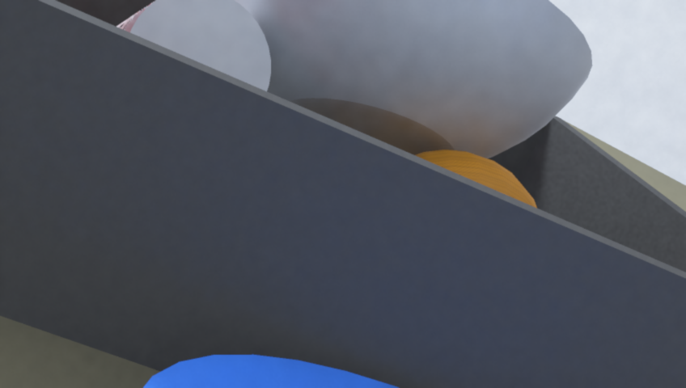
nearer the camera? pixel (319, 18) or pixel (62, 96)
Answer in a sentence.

Checking pixel (319, 18) against pixel (62, 96), the one with less depth is pixel (62, 96).

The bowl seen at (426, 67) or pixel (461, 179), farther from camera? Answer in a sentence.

Of the bowl seen at (426, 67) and pixel (461, 179), the one sitting further away is the bowl seen at (426, 67).

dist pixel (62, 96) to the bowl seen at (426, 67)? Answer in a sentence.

From pixel (62, 96) to the bowl seen at (426, 67) it is 15.3 cm.

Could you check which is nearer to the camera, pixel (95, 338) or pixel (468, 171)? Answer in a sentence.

For pixel (95, 338) versus pixel (468, 171), closer to the camera is pixel (95, 338).

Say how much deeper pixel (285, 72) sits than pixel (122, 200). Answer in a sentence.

The range offset of pixel (285, 72) beyond pixel (122, 200) is 12.8 cm.

